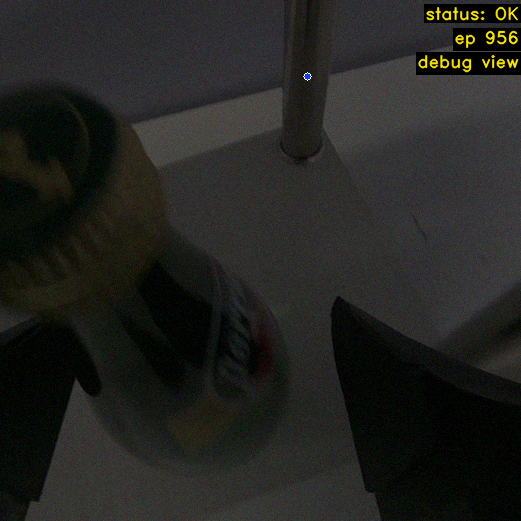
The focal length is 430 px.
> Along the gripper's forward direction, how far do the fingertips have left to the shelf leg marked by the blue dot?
Approximately 13.0 centimeters
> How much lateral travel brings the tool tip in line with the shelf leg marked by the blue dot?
4.7 centimeters right
